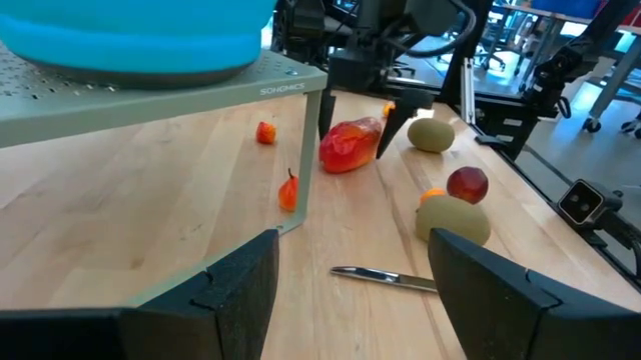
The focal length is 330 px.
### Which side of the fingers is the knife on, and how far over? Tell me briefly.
Roughly 5.2 centimetres to the right for the knife.

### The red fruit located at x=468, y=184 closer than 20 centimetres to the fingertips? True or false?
False.

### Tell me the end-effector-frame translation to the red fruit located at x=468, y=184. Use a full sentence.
Move 16.0 centimetres to the right, 7.6 centimetres down and 26.1 centimetres forward.

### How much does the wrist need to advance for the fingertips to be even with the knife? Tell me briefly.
The knife: 14.1 centimetres.

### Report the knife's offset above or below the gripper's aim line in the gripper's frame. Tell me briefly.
Go 12.0 centimetres down.

